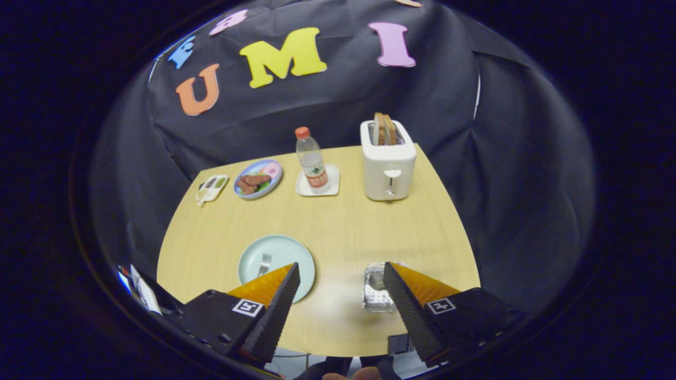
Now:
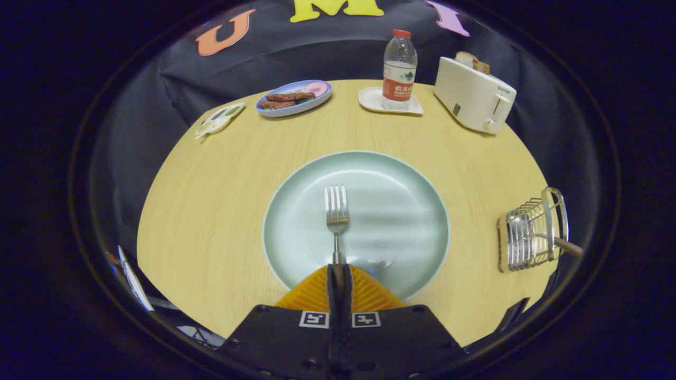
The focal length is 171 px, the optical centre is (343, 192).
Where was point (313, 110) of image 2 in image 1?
[268, 193]
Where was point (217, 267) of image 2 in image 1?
[219, 286]
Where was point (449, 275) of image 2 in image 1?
[319, 303]
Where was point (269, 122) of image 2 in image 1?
[242, 201]
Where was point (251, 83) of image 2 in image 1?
[232, 148]
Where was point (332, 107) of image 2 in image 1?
[279, 191]
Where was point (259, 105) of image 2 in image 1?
[236, 184]
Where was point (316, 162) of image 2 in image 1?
[259, 241]
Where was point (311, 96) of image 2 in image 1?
[268, 179]
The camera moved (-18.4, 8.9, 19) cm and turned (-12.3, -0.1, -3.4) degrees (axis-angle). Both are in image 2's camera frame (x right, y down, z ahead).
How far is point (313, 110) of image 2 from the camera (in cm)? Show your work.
In image 1: (268, 193)
Lens distortion: too large to triangulate
Estimated depth ≈ 35.0 cm
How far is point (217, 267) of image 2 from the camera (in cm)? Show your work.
In image 1: (219, 286)
Lens distortion: too large to triangulate
Estimated depth ≈ 16.3 cm
